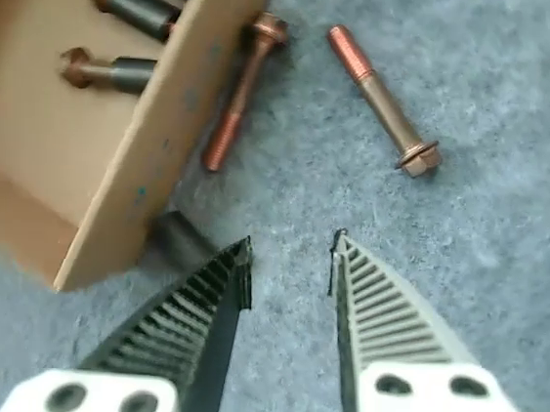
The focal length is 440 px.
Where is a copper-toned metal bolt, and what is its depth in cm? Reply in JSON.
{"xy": [420, 156], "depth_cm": 17.6}
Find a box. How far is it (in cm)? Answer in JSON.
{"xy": [70, 166], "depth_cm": 23.7}
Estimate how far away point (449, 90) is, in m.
0.186
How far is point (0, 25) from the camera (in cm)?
24.7
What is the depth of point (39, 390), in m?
0.073
